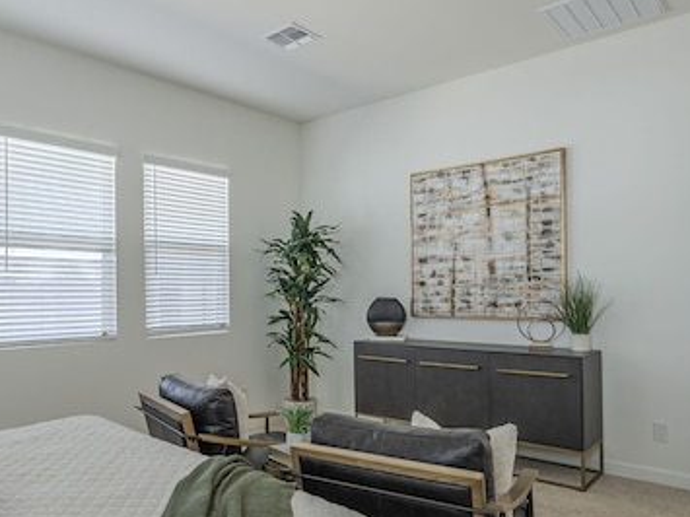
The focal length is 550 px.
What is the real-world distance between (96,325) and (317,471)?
2.66 meters

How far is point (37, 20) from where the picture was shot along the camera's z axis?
131 inches

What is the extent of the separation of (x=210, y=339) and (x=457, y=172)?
2496mm

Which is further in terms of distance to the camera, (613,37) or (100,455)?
(613,37)

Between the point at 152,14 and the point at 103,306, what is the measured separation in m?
2.03

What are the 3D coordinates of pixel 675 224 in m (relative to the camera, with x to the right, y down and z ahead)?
(2.07, -0.20, 3.81)

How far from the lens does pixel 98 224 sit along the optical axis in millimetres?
3917

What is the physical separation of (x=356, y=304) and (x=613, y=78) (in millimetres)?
2643

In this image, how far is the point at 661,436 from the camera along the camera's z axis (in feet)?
12.4

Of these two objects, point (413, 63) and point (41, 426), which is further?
point (413, 63)

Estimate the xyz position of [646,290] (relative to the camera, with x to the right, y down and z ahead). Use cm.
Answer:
(195, 22, 389)

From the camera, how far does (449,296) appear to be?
4.63m

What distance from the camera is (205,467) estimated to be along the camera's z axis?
1915mm

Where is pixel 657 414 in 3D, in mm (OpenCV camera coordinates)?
(2008, 1032, 3805)

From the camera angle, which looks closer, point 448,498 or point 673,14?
point 448,498

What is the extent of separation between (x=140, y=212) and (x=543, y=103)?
3135mm

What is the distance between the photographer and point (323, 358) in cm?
536

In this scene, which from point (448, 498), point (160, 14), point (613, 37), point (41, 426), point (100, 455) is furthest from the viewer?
point (613, 37)

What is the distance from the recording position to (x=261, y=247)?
5.20m

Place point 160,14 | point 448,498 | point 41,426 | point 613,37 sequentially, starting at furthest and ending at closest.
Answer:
point 613,37 > point 160,14 > point 41,426 > point 448,498

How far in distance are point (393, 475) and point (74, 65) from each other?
3.60 metres

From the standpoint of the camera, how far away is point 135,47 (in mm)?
3791

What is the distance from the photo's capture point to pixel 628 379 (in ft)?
12.8
